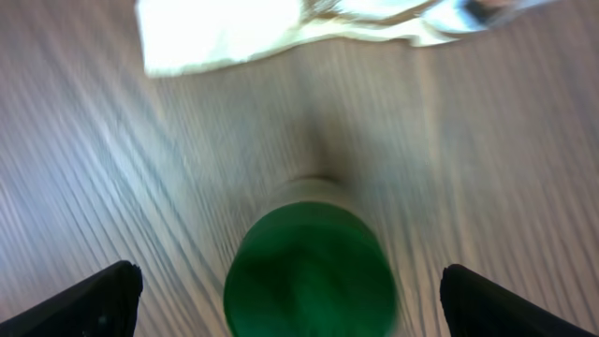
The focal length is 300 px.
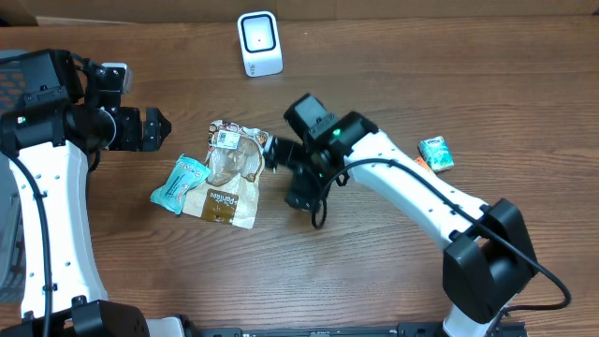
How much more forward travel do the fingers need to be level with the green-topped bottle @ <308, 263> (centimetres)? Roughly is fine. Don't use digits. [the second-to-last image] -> one centimetre
